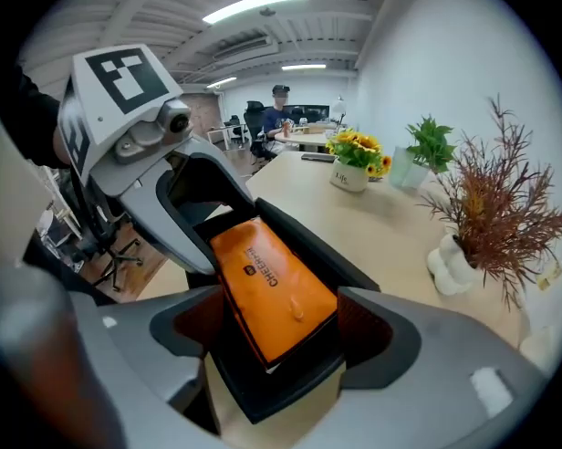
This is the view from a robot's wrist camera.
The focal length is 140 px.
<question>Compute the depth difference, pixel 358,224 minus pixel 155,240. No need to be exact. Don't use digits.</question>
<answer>twenty-two centimetres</answer>
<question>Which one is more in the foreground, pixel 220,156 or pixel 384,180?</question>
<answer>pixel 220,156</answer>
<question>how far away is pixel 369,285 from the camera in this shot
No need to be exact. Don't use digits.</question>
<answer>twelve centimetres</answer>
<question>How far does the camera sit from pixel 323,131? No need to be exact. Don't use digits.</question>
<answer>one hundred forty-nine centimetres</answer>
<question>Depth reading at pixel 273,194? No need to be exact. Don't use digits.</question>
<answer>forty-one centimetres</answer>
